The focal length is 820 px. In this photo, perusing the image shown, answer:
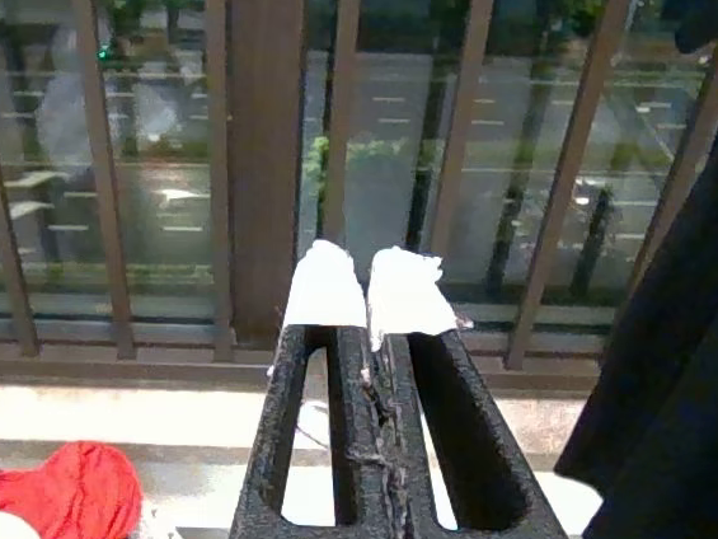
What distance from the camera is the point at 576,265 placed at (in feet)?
3.395

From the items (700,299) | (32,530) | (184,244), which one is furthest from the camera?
(184,244)

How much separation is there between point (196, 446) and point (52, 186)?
36.3cm

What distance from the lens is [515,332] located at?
1.082 m

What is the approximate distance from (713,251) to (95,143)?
26.59 inches

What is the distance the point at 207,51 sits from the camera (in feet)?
2.769

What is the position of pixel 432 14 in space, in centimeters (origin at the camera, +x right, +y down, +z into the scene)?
(7.0, -25.1, 82.7)

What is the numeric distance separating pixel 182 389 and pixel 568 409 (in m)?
0.504

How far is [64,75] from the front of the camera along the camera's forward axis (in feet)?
2.857

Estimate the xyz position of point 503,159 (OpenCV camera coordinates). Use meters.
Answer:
(0.157, -0.122, 0.930)

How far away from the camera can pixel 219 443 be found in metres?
1.006

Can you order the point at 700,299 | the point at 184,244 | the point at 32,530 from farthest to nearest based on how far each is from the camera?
the point at 184,244, the point at 32,530, the point at 700,299

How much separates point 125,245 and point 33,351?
0.667 ft

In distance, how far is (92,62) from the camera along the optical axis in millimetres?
860

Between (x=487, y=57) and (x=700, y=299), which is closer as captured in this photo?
(x=700, y=299)

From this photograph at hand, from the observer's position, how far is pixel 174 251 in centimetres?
102.9

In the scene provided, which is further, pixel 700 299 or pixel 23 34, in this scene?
pixel 23 34

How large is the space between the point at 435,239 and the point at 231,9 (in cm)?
36.2

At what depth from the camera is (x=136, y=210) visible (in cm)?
98.8

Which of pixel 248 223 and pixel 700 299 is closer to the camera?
pixel 700 299

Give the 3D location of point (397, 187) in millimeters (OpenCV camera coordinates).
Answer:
(41, -94, 956)

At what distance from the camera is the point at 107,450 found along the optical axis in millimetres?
870

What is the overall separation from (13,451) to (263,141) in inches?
20.65
